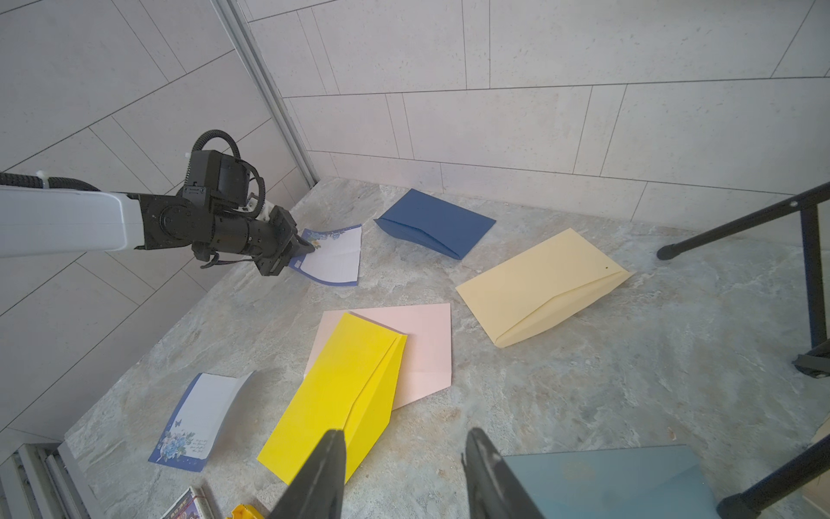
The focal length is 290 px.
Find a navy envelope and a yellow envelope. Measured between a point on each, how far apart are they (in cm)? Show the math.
Navy envelope: at (425, 220), depth ~ 59.9 cm
Yellow envelope: at (549, 282), depth ~ 44.4 cm
Gap in the image plane ~ 21.1 cm
Depth gap = 59.9 - 44.4 = 15.5 cm
Distance = sqrt(gap in the image plane**2 + depth gap**2) = sqrt(21.1**2 + 15.5**2) = 26.2 cm
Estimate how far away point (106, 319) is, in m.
0.55
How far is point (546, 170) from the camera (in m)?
0.49
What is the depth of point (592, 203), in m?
0.48
